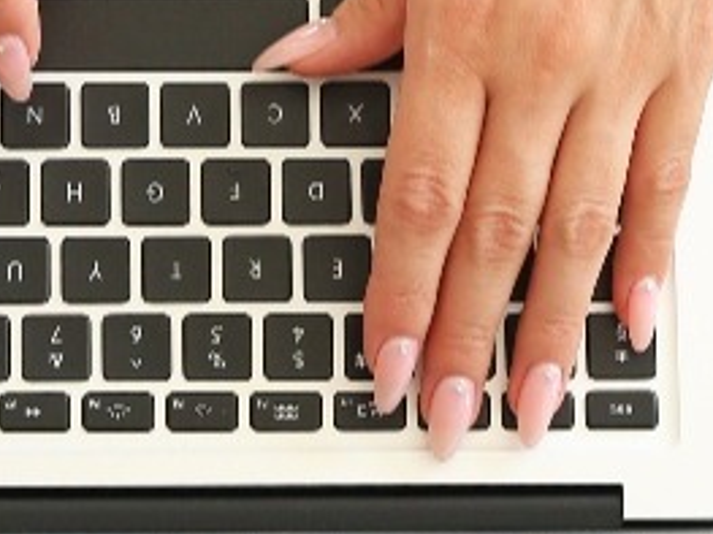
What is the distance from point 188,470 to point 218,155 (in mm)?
89

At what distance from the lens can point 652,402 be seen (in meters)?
0.61

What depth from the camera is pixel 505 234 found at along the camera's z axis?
0.60 m

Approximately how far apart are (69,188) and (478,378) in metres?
0.13

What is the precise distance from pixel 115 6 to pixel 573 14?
128 mm

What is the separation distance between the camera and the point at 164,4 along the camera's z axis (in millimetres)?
596

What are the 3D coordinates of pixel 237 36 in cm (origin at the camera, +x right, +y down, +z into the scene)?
(-3, -7, 60)

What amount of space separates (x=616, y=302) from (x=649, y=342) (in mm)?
15

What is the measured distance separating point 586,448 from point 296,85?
132 mm

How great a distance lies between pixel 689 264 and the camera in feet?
2.04

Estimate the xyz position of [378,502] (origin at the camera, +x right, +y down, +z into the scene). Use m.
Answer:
(0.01, 0.07, 0.60)

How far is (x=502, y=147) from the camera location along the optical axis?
1.97ft

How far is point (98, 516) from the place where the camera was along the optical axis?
59 cm

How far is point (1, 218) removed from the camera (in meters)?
0.59

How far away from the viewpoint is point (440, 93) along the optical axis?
591 mm

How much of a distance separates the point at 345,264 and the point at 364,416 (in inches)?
1.7

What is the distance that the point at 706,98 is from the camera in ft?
2.04

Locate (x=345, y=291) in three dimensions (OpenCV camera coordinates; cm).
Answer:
(0, 1, 60)
